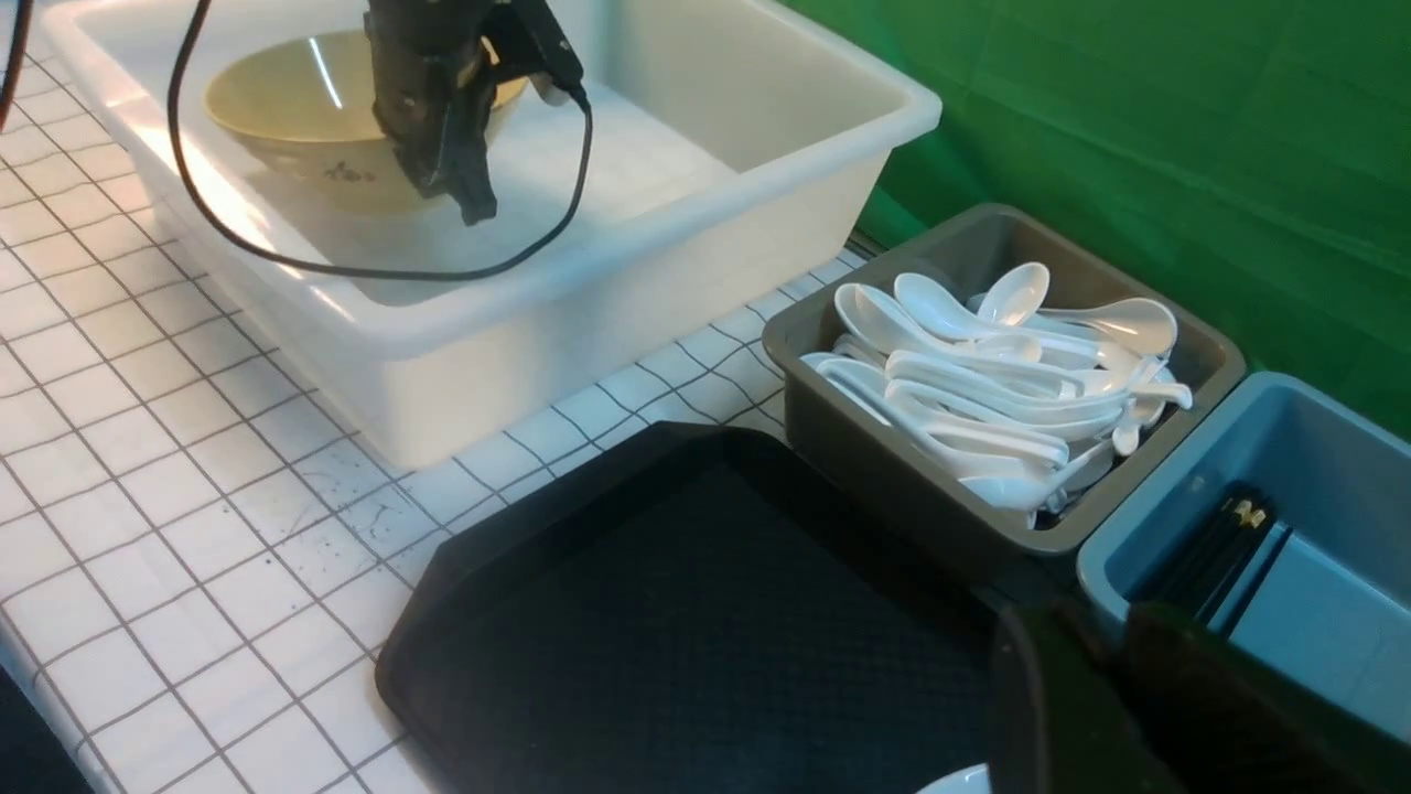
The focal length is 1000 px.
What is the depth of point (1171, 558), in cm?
66.3
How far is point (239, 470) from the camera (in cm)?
60.6
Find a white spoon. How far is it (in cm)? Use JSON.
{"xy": [1016, 296], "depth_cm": 72.8}
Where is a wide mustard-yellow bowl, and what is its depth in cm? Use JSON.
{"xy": [291, 97], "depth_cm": 68.3}
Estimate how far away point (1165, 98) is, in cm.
67.9
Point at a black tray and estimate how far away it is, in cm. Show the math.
Location: (678, 635)
Edge pixels: (406, 609), (984, 609)
Apparent size = 984 - 406 = 578 px
Actual size ≈ 33.8 cm
Distance from the camera = focal length * actual size / apparent size = 1000 * 33.8 / 578 = 58.5 cm
